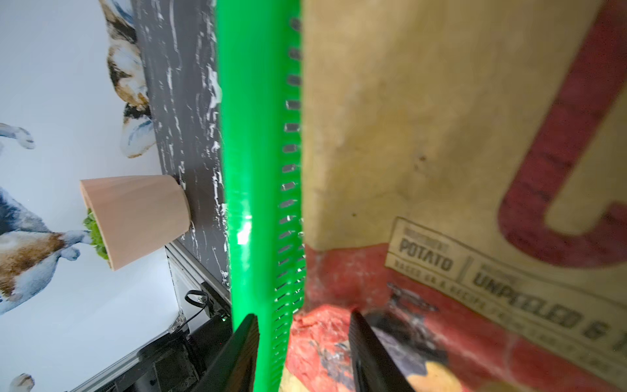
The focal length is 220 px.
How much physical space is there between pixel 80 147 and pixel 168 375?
409mm

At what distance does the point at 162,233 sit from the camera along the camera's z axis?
36.9cm

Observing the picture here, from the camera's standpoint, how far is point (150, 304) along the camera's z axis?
60.0 centimetres

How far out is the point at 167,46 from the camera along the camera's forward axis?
30.8cm

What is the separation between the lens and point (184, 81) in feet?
0.979

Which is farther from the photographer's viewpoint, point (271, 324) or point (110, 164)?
point (110, 164)

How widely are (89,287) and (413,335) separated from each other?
26.26 inches

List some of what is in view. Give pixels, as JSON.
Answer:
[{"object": "green wall", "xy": [250, 135]}]

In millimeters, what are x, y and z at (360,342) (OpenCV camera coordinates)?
(21, 51, 83)

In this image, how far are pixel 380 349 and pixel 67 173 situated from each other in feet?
1.910

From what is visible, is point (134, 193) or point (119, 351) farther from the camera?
point (119, 351)

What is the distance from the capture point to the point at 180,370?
307 mm

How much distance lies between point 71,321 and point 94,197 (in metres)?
0.381

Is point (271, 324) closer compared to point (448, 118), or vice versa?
point (448, 118)

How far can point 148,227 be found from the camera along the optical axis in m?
0.342

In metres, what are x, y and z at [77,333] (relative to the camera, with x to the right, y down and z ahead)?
(-0.508, 0.281, 0.490)

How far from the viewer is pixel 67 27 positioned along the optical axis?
36.2 centimetres

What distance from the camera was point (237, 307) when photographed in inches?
4.50
